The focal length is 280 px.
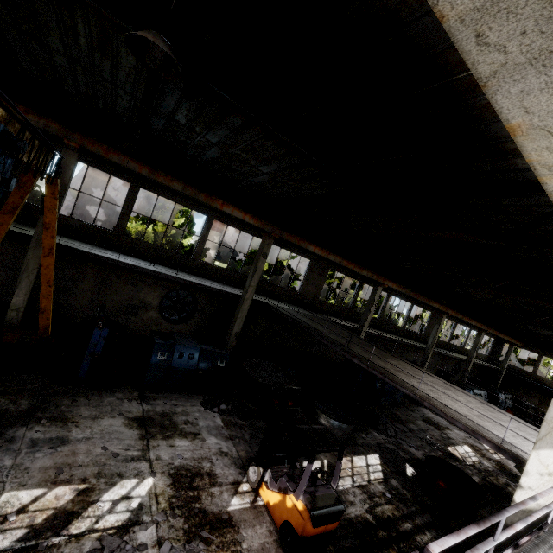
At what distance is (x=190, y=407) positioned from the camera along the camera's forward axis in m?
10.5

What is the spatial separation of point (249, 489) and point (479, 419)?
6770 mm

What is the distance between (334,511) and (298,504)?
89 cm

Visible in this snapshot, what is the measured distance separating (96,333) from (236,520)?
702cm

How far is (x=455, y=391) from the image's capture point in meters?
10.5

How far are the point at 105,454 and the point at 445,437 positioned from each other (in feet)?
60.5

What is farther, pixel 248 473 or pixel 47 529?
pixel 248 473

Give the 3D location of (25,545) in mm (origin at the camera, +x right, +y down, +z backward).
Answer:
(-4387, 4704, -4832)

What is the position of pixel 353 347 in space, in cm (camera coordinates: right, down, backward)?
(331, 305, -1184)

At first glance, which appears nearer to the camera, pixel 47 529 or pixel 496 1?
pixel 496 1

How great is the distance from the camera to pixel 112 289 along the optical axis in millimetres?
14344

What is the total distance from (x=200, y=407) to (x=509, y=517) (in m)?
9.24

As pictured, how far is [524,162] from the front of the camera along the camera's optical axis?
5293 mm

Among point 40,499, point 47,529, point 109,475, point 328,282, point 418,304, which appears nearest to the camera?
point 47,529

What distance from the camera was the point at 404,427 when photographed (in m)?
16.2

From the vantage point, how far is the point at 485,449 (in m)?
17.3

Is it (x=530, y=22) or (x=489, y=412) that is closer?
(x=530, y=22)

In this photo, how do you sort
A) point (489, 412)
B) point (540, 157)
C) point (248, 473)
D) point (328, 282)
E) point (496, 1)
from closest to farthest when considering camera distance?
point (496, 1) < point (540, 157) < point (248, 473) < point (489, 412) < point (328, 282)

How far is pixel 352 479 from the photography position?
9.83 meters

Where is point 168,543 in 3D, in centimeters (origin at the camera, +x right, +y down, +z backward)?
(-221, 547, -568)

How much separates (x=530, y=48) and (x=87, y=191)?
8159cm

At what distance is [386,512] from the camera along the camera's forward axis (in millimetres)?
8805

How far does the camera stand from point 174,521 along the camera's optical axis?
6152 millimetres
